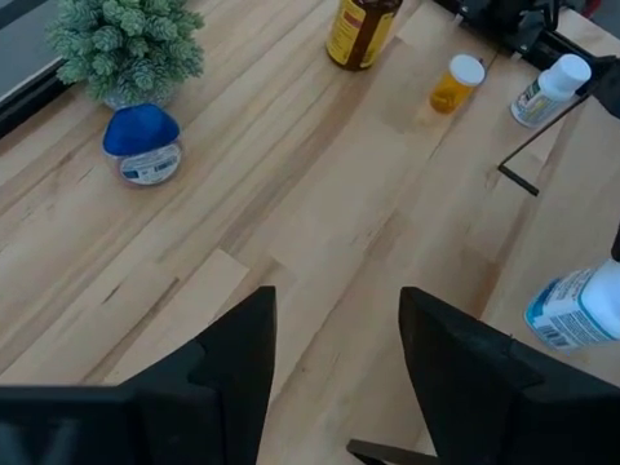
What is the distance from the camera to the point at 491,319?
314 mm

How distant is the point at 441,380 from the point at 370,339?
369 mm

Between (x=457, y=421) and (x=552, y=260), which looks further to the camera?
(x=552, y=260)

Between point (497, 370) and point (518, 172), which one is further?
point (518, 172)

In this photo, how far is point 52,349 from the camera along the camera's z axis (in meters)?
0.371

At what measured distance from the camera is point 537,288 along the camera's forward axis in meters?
0.333

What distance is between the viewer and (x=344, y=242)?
476 millimetres

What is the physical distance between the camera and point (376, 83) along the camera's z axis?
1.897 ft

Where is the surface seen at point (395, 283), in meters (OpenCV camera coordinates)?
(0.096, 0.057, 0.470)

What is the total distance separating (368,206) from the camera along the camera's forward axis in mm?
501

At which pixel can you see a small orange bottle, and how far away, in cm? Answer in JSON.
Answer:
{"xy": [454, 85], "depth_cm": 53.9}

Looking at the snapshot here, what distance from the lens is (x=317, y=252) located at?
46.4 centimetres

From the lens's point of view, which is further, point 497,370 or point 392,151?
point 392,151

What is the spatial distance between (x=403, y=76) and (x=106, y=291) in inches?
18.57

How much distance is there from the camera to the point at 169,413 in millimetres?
39

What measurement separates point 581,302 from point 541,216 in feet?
0.363

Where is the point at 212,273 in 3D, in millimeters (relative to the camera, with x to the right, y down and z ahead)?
(-100, 42, 430)

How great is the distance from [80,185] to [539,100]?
580 mm
